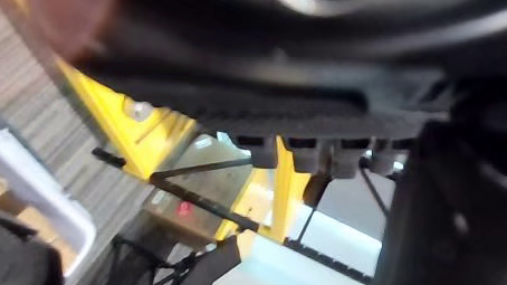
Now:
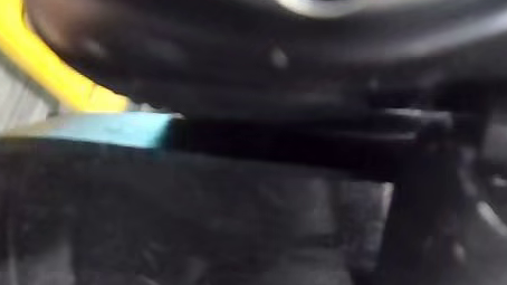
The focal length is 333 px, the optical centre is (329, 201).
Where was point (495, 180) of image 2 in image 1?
moved
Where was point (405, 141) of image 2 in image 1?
on the gripper
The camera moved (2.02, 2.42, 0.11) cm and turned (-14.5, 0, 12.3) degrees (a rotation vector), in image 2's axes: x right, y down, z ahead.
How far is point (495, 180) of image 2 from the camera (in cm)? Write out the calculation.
Match in image 1: it moved, so can't triangulate
Depth ≈ 4.5 cm
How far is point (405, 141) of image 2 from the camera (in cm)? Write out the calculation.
Match in image 1: it moves with the camera, so can't triangulate
Depth ≈ 6.7 cm
